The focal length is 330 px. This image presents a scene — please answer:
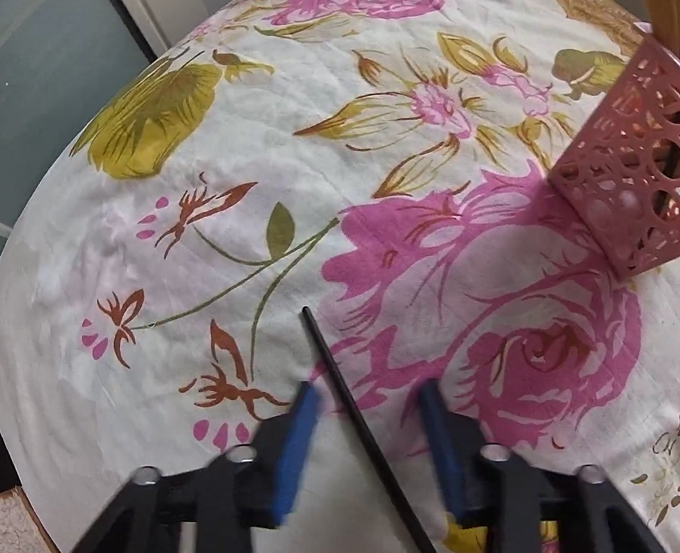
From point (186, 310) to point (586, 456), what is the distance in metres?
0.192

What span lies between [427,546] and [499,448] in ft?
0.235

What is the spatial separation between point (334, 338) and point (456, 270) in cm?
5.7

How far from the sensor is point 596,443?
3.97 inches

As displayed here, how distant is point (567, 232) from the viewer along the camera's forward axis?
0.430ft

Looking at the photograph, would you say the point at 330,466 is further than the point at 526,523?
Yes

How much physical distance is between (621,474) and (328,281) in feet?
0.556

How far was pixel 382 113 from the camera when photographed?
0.520 feet

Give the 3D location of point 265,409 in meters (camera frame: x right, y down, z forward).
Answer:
(-0.031, 0.052, 0.123)

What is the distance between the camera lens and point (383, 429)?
11.6 cm

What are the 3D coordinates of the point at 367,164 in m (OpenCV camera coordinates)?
(0.012, -0.053, 0.150)

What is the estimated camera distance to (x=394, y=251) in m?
0.136

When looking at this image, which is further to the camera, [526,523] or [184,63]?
[184,63]

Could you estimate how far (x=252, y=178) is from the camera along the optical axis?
0.153m

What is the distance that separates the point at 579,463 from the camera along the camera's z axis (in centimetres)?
10.0

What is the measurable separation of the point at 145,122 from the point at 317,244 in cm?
15.2

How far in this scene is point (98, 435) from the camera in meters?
0.126

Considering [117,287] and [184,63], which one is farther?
[184,63]

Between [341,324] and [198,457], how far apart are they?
8.7 centimetres

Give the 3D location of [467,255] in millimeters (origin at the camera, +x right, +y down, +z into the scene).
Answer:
(53, -10, 132)

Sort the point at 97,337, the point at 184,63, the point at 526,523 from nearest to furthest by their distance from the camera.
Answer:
the point at 526,523
the point at 97,337
the point at 184,63

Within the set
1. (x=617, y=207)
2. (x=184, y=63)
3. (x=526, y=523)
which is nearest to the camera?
(x=526, y=523)

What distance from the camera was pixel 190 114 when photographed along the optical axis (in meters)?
0.172
